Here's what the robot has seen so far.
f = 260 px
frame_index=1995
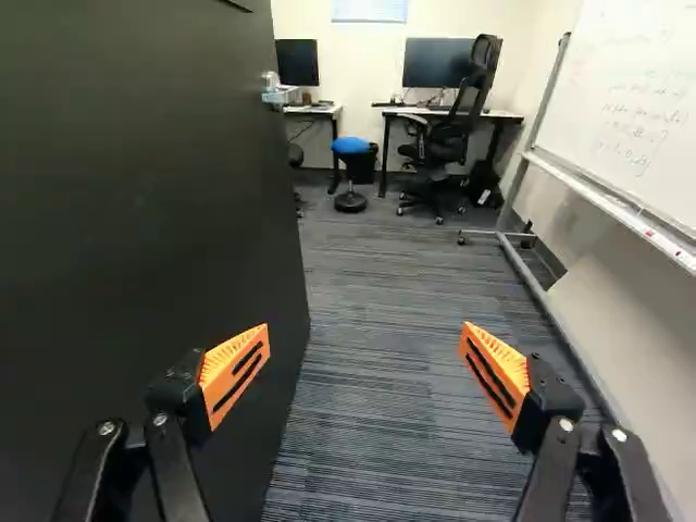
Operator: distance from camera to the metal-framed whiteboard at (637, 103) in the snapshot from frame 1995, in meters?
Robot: 0.87 meters
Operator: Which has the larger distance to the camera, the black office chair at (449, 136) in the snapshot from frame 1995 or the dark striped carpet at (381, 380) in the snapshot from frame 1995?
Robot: the black office chair
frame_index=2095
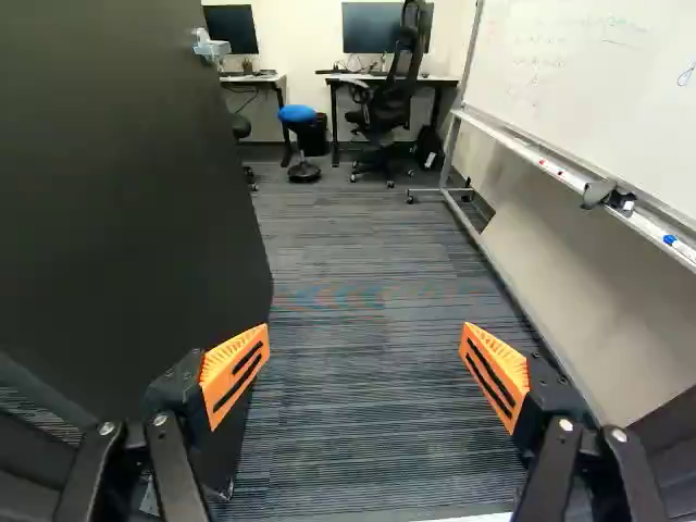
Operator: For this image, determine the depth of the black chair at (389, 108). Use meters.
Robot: 2.14 meters
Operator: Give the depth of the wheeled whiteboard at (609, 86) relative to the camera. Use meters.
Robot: 0.74 meters
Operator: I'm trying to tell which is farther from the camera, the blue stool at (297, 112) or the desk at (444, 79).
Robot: the desk
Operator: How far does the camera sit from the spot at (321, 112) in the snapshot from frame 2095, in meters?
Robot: 2.93 meters
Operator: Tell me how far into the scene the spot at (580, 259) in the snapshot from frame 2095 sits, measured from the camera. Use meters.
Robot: 0.98 meters
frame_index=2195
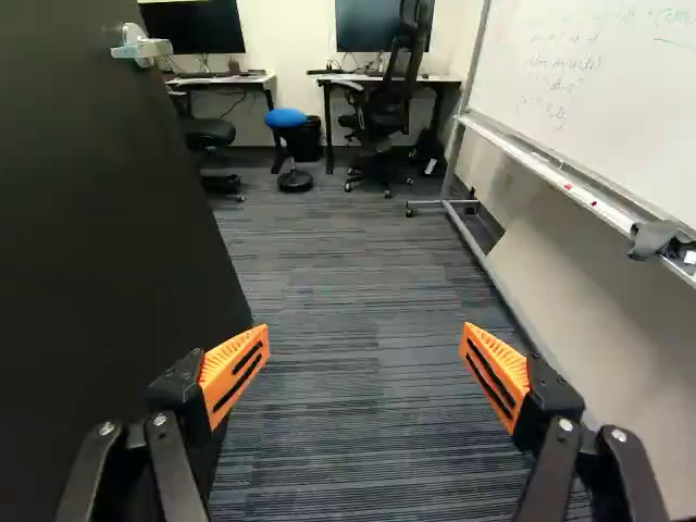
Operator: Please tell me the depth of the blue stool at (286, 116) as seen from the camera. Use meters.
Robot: 1.91 meters
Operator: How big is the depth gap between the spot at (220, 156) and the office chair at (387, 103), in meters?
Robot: 1.07 meters
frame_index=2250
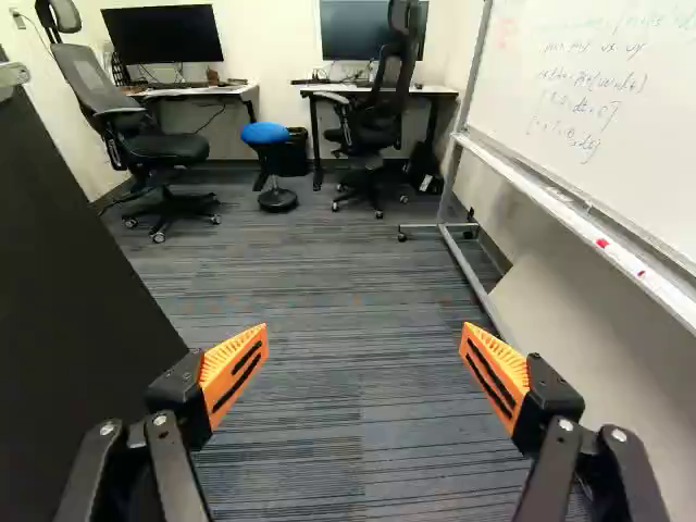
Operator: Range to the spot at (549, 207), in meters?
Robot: 0.74 meters
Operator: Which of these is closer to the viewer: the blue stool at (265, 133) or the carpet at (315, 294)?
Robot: the carpet
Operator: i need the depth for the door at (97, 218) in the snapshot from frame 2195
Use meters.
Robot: 0.42 meters
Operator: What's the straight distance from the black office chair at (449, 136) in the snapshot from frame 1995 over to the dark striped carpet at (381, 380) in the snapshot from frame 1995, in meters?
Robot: 1.85 meters
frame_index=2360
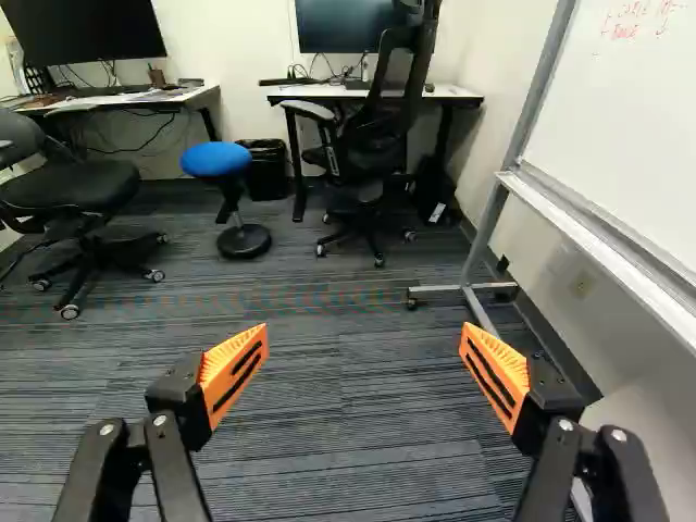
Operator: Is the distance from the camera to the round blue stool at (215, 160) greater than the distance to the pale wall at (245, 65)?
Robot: no
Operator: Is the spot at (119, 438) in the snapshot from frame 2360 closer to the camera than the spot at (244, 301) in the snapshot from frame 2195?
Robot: yes
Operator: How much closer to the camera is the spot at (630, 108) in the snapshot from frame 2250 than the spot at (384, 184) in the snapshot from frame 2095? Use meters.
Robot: 1.90 meters
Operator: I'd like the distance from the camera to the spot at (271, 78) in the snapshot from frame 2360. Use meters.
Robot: 1.75 meters
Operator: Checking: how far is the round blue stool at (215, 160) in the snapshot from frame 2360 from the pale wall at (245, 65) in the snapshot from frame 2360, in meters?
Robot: 0.99 meters
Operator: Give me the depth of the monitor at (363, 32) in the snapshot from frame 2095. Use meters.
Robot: 2.31 meters
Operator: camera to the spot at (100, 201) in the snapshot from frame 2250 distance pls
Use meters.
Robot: 2.10 meters
